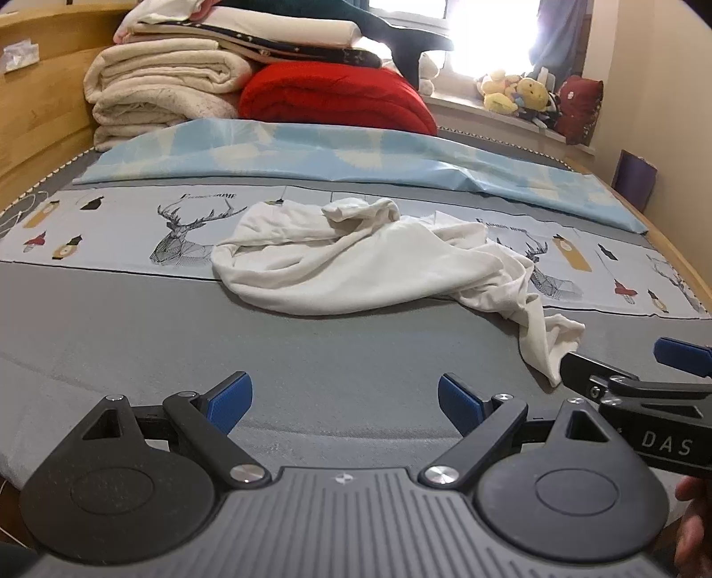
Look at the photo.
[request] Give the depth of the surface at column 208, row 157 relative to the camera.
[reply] 721 mm
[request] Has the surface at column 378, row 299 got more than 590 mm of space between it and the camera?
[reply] no
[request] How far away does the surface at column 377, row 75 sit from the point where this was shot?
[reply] 804 mm
